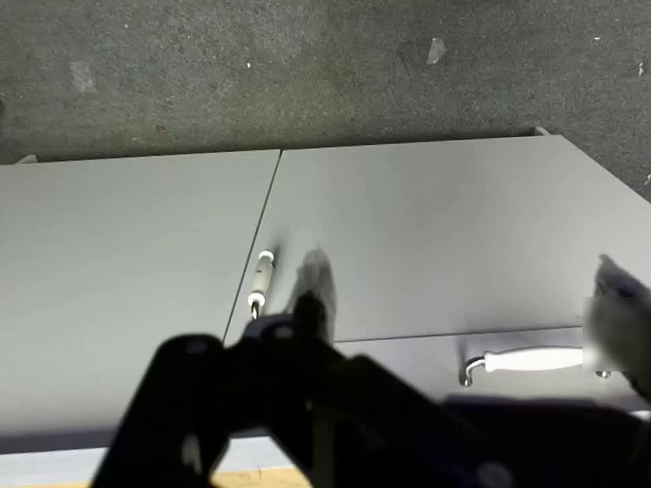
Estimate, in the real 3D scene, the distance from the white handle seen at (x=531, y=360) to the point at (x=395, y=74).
The distance is about 74.8 cm.
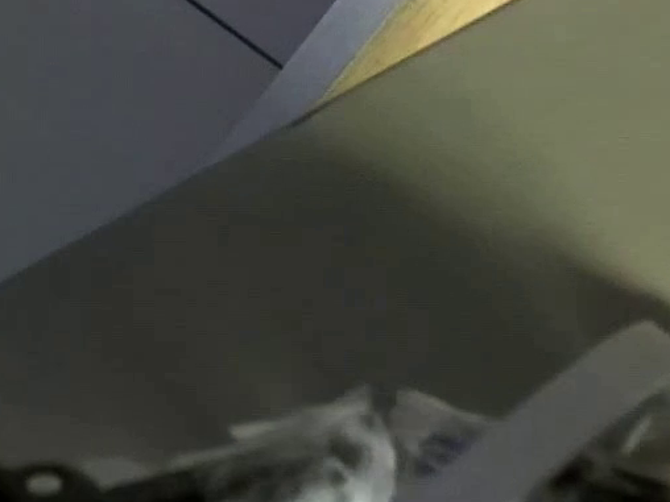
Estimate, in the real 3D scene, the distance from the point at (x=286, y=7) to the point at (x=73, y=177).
The distance is about 12.9 cm.
